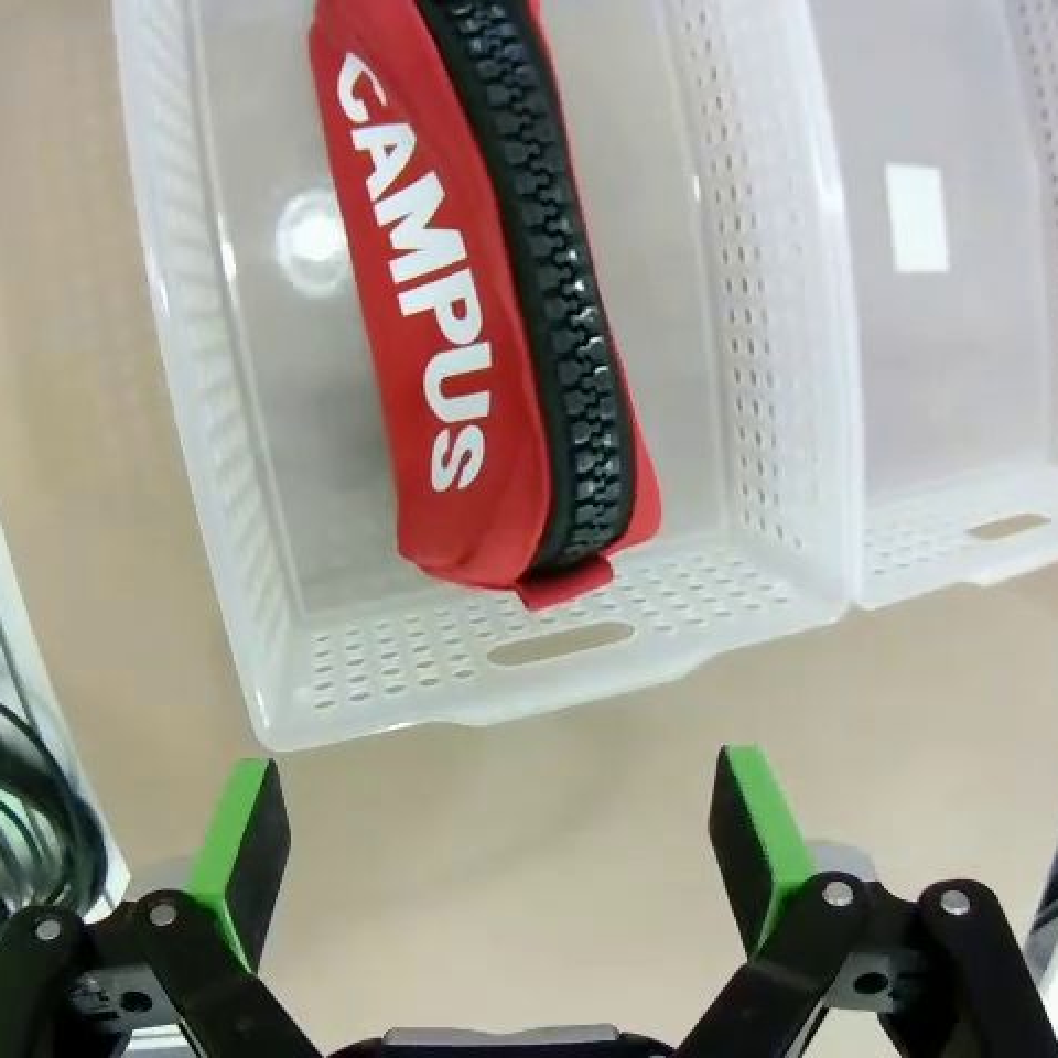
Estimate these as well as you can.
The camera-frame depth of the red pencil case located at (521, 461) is 0.22 m.
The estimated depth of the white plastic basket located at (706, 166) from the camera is 0.28 m.
